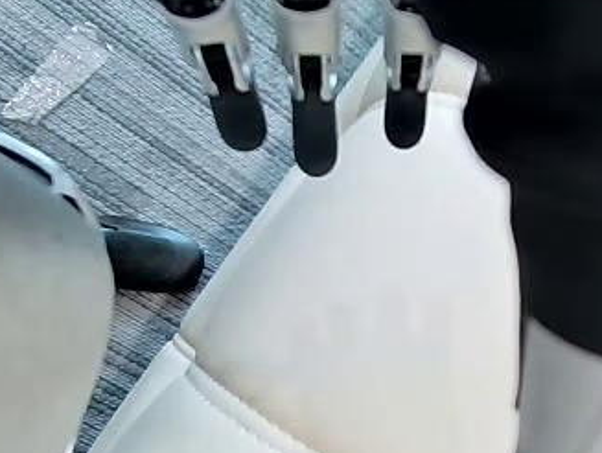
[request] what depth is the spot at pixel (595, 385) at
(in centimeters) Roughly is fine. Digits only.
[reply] 6
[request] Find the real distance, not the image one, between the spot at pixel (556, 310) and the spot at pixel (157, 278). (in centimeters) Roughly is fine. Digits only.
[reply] 57
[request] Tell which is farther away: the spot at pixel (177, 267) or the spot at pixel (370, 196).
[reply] spot at pixel (177, 267)
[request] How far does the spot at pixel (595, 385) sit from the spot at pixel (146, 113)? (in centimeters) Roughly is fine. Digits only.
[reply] 62
